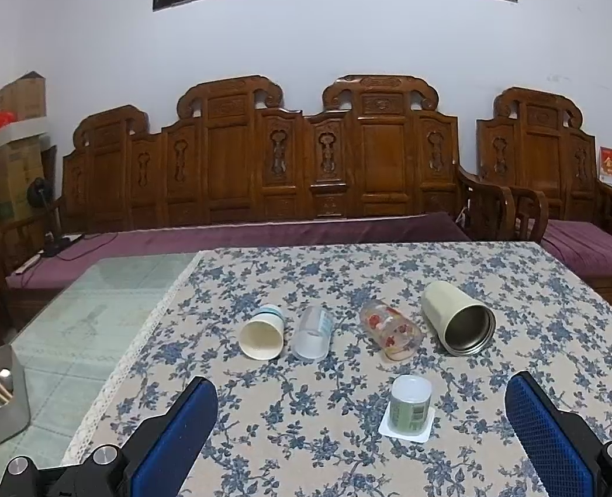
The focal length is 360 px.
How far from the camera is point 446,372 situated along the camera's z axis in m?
0.47

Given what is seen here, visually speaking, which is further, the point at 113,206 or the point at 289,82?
the point at 113,206

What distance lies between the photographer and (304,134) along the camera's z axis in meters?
1.56

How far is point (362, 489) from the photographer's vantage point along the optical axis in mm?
314

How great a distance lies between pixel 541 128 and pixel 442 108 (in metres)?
0.52

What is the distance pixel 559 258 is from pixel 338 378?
96.8 cm

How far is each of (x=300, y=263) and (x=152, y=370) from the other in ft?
1.48

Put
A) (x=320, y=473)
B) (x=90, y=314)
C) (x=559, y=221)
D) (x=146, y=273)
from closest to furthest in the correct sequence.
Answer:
1. (x=320, y=473)
2. (x=90, y=314)
3. (x=146, y=273)
4. (x=559, y=221)

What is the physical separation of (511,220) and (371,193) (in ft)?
2.30

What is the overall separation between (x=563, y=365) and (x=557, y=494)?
521 mm

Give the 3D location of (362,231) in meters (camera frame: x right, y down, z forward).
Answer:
(0.217, -0.065, 1.384)

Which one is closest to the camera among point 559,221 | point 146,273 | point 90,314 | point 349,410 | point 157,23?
point 349,410

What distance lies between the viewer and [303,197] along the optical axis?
1.59 metres

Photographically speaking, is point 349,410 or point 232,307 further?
point 232,307

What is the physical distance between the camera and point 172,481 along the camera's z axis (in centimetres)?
7.7

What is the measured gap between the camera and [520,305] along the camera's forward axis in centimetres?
61.3

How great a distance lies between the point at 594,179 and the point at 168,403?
2.00 metres

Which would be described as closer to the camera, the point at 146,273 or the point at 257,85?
the point at 146,273

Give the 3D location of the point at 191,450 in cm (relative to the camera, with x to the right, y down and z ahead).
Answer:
(-3.6, 5.8, 9.1)

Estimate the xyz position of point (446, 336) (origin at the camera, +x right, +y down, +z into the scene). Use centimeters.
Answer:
(21.4, 13.4, 50.8)

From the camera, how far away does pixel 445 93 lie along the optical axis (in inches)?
57.87

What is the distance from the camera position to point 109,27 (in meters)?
1.49

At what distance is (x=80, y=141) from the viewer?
1.67 metres
